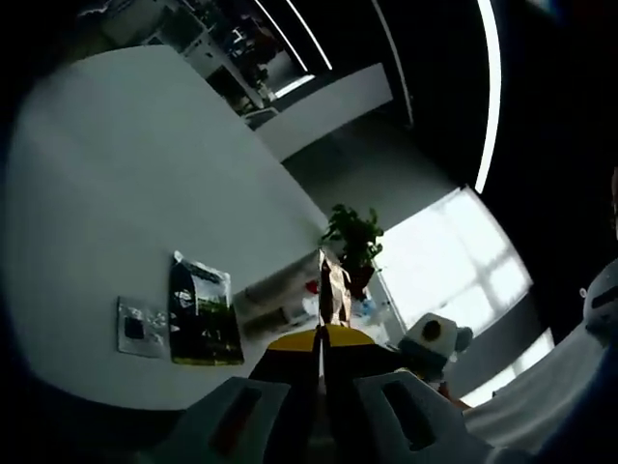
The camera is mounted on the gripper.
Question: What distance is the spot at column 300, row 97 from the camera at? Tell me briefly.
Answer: Somewhere near 2.44 metres.

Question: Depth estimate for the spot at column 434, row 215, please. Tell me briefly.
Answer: 2.36 metres from the camera.

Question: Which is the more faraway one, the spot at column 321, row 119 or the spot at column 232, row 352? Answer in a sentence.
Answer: It's the spot at column 321, row 119.

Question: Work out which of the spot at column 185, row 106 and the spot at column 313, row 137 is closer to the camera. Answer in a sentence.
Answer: It's the spot at column 185, row 106.

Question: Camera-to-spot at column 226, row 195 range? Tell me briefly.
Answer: Around 0.48 metres.

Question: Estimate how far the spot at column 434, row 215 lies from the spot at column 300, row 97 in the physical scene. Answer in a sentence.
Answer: The distance is about 2.44 metres.

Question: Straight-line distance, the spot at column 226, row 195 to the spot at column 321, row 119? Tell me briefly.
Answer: approx 2.75 metres

